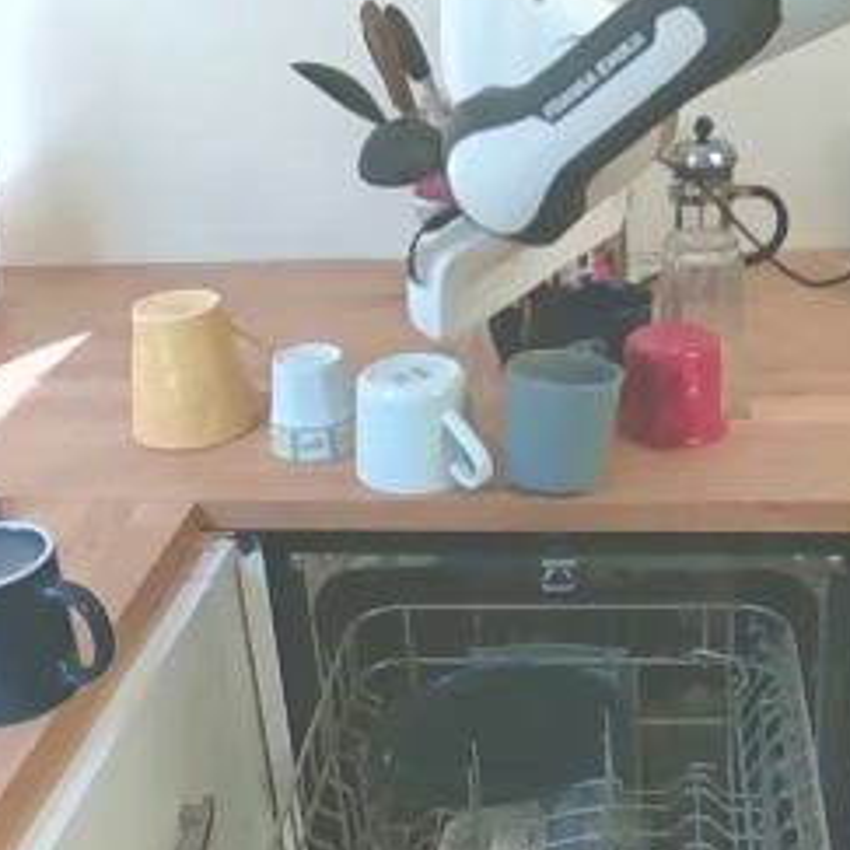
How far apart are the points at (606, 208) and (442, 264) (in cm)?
16.9
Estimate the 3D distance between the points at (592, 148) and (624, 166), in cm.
8.2
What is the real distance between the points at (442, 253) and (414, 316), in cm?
5.9
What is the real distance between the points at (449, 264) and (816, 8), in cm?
34.4
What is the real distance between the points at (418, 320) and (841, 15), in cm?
39.3
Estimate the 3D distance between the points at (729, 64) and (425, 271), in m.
0.32
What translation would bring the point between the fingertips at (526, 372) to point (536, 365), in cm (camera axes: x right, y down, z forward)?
0.8, -0.5, -0.8
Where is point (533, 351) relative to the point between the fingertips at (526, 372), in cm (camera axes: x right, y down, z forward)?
0.4, -1.6, -1.5
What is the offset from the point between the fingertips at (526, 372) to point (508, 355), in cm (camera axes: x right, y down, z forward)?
-1.6, -1.3, -2.8
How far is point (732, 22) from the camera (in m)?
0.67
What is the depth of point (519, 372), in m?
1.09
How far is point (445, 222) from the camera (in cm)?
95.3
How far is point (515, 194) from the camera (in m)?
0.80
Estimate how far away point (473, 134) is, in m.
0.80
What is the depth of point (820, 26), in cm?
68.3
